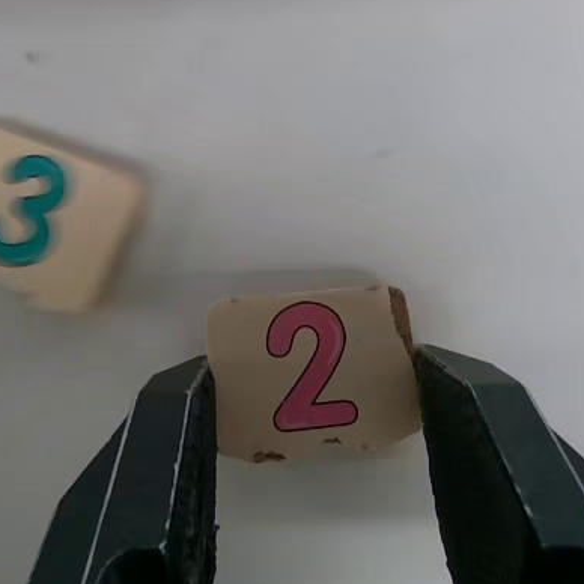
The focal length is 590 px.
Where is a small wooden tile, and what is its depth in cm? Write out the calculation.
Position in the image: (33, 217)
Edges: (5, 285), (60, 146)
Apparent span = sqrt((60 - 5)^2 + (285 - 146)^2) = 149 px
Physical span: about 2.8 cm
Distance from the camera = focal length * physical span / apparent span = 590 * 2.8 / 149 = 11.1 cm
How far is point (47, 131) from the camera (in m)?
0.11
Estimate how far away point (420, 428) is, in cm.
9.6
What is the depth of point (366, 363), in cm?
9.7
